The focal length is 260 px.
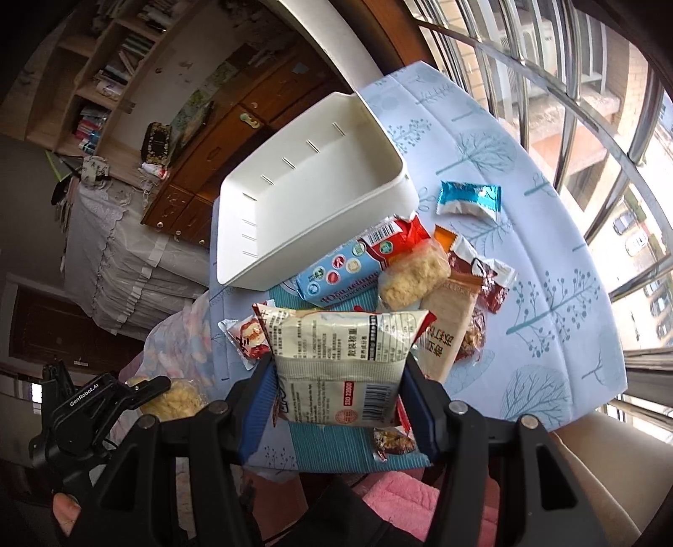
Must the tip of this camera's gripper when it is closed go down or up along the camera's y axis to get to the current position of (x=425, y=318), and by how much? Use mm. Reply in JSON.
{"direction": "up", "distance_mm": 25}

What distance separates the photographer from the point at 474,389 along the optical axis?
23.1 cm

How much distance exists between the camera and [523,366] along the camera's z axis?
0.206m

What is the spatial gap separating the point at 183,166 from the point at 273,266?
35.74 inches

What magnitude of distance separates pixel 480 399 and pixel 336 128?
1.526 feet

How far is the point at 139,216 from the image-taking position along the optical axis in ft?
3.611

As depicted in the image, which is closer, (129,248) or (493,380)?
(493,380)

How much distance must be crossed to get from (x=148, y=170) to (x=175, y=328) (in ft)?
2.389

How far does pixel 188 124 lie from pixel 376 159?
101.0 cm

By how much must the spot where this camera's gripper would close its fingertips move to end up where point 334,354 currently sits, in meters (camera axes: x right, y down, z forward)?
(-0.002, -0.011, -0.029)

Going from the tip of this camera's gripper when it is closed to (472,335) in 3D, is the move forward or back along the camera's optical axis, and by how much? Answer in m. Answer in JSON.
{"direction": "forward", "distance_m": 0.090}

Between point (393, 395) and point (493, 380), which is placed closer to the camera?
point (393, 395)

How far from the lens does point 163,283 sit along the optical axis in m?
1.389

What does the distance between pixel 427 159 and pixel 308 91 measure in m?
0.720

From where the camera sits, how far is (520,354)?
0.694 feet

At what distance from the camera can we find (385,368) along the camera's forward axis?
0.098 metres

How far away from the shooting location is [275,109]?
0.769 m

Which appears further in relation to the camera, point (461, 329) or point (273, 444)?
point (273, 444)

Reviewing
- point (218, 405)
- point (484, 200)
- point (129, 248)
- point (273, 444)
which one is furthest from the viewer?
point (129, 248)

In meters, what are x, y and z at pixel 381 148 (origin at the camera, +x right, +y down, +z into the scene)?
(0.070, -0.223, 0.360)

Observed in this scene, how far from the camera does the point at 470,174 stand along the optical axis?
278 mm

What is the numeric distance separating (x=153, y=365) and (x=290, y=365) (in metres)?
1.171

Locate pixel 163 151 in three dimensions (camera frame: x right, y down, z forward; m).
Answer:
(-0.956, -0.764, 1.025)

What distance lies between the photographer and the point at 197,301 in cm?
78.6

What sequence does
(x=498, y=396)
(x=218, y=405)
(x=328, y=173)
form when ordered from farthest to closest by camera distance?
(x=328, y=173), (x=498, y=396), (x=218, y=405)

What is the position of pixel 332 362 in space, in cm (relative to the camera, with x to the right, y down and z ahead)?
(-0.2, 2.9, 10.1)

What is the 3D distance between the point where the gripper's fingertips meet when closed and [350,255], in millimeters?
167
